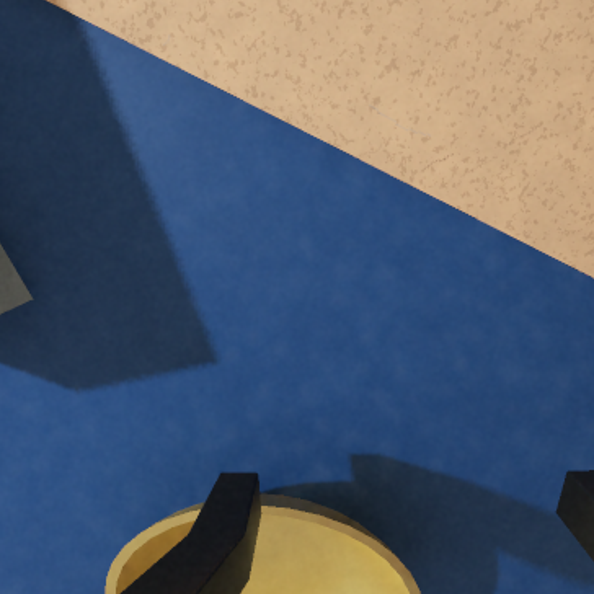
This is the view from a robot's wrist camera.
I need to know: is the surface at x=70, y=36 over 6 centimeters from the camera? (Y/N)
Y
I need to know: is the surface at x=181, y=160 over 5 centimeters from the camera? (Y/N)
Y
I need to know: is the surface at x=268, y=330 over 4 centimeters from the camera? (Y/N)
Y
I need to know: is the surface at x=480, y=271 over 7 centimeters from the camera? (Y/N)
Y
I need to know: is the surface at x=247, y=103 over 20 centimeters from the camera? (Y/N)
N
I need to know: is the surface at x=105, y=454 over 25 centimeters from the camera? (Y/N)
N
Is the gap between the camera and the surface at x=106, y=209 smaller than 7.1 centimeters? (Y/N)
N
